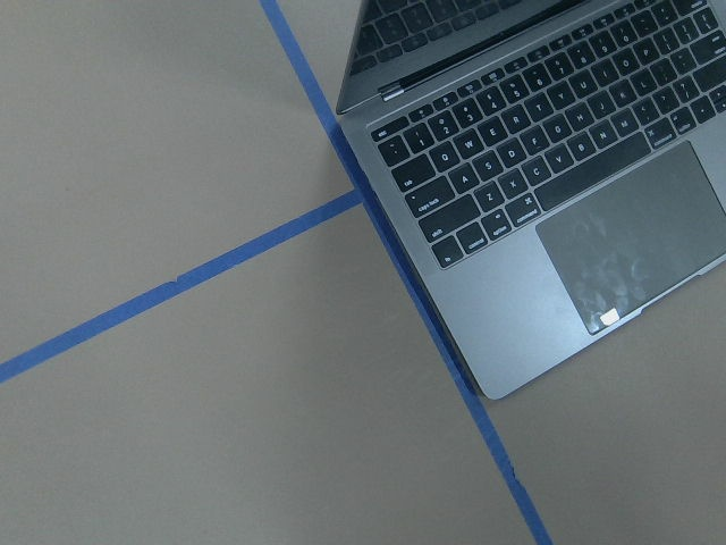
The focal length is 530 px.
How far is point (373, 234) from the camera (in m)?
0.344
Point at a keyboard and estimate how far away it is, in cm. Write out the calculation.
Pixel: (484, 158)
Endpoints: (529, 51), (598, 183)
Size in pixels = √((598 - 529)² + (183 - 51)²) = 149 px
True size ≈ 10.1 cm
Distance from the camera = focal length · true size / size in pixels = 530 · 10.1 / 149 = 35.9 cm
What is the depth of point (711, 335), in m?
0.379
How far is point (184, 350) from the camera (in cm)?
32.2
